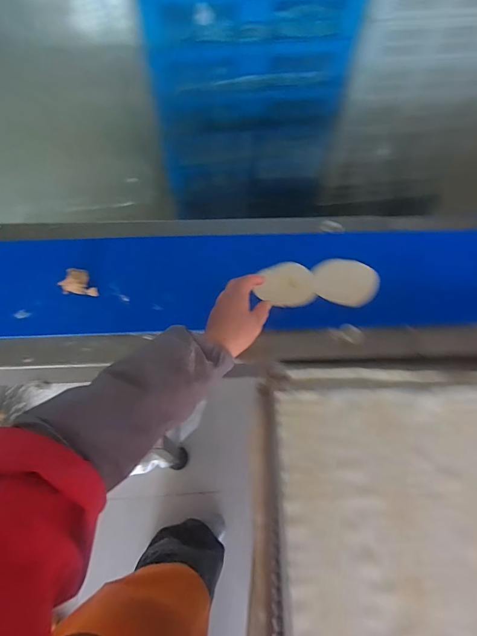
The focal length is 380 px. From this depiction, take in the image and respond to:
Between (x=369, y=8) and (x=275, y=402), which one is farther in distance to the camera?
(x=369, y=8)

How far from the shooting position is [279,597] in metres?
0.434

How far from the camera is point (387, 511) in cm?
45.6

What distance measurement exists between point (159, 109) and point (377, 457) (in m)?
1.202

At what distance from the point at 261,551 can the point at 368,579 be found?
12.7 centimetres

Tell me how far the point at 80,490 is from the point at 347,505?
0.315 metres

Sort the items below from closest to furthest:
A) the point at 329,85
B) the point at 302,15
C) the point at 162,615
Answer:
the point at 162,615, the point at 302,15, the point at 329,85

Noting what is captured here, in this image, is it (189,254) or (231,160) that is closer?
(189,254)

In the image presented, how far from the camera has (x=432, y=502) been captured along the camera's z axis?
468mm

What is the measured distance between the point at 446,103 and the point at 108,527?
5.896 feet

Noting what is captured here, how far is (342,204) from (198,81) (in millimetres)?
857

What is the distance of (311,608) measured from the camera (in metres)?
0.419

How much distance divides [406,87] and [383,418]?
48.03 inches

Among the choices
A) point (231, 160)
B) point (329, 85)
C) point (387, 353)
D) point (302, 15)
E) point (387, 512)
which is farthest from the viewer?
point (231, 160)

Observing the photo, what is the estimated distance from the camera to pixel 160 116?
4.087 feet

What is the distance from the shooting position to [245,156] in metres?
1.473

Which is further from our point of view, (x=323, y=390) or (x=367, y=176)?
(x=367, y=176)

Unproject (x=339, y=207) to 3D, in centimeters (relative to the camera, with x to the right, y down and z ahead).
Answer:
(46.0, -50.4, 171.9)

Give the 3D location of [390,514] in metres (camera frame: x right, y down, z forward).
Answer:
(0.184, 0.237, 0.456)

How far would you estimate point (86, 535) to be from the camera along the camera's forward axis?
30.6 cm

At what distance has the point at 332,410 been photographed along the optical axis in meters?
0.511

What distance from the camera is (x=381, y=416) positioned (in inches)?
19.89

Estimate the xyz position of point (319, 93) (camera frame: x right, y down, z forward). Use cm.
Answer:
(26.8, -74.5, 125.7)
